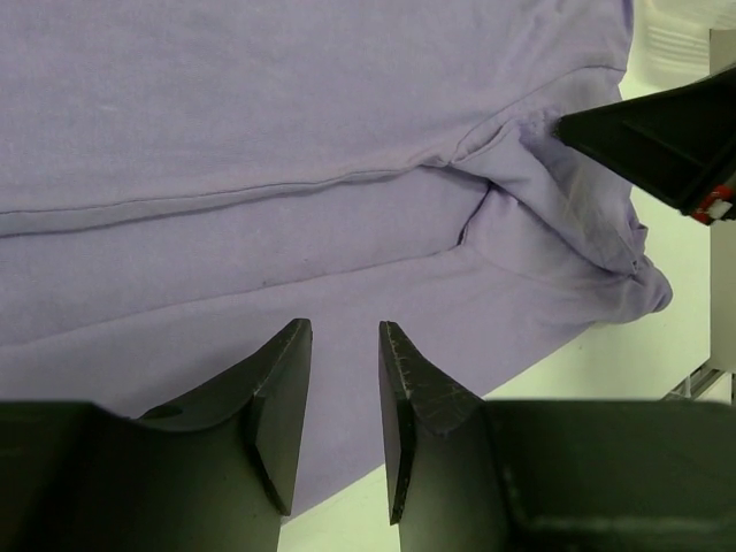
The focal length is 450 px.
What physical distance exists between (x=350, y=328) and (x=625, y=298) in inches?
10.49

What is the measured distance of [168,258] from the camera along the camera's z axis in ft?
0.564

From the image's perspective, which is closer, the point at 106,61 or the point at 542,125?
the point at 106,61

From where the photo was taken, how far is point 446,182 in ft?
0.854

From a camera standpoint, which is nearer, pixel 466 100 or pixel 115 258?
pixel 115 258

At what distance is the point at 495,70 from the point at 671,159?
11.3 centimetres

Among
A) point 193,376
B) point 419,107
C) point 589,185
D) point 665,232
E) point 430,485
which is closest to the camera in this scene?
point 430,485

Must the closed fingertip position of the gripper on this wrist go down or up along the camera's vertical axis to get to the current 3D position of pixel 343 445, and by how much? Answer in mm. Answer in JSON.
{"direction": "down", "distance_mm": 67}

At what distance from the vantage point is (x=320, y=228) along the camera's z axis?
0.212 m

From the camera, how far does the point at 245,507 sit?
0.074 meters

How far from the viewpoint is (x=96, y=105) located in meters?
0.154

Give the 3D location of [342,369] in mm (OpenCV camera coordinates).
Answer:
(-8, 44, 224)

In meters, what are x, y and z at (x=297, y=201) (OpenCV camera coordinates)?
(-0.028, -0.035, 0.204)

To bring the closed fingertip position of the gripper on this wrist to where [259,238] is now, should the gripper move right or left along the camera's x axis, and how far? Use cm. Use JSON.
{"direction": "left", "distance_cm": 3.8}

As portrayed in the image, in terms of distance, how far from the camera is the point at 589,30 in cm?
32.4

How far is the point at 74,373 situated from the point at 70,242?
45mm

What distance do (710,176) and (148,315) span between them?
0.933ft

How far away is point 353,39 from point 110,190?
132 millimetres

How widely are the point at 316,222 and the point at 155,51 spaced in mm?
92

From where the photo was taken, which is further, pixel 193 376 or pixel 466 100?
pixel 466 100

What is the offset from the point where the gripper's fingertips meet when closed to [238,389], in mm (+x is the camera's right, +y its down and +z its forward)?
(-18, 5, -61)

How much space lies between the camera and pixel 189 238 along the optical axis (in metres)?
0.176

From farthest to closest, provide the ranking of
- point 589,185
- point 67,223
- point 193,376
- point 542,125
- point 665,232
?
point 665,232 → point 589,185 → point 542,125 → point 193,376 → point 67,223

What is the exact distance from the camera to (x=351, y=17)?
213 mm

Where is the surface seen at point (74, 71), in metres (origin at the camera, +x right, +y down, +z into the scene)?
(-0.095, -0.070, 0.149)

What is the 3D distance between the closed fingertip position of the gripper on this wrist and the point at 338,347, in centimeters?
7.4

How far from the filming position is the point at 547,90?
11.92 inches
